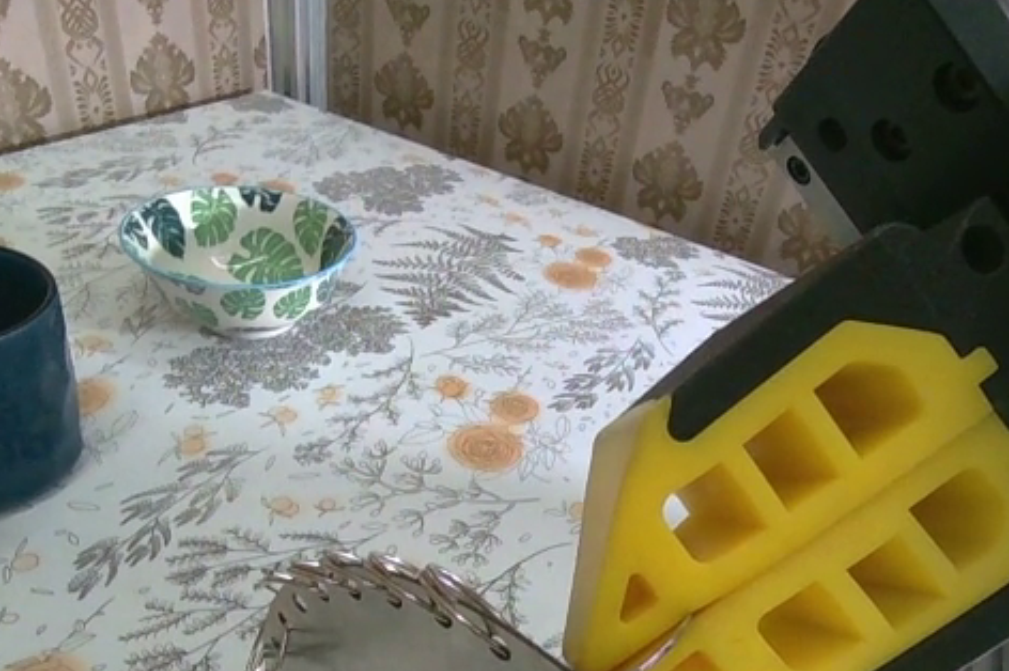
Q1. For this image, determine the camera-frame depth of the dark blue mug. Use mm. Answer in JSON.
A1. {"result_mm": 321}

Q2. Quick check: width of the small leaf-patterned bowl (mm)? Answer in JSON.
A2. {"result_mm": 113}

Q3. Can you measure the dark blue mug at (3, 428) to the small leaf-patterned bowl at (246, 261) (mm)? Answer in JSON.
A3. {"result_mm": 216}

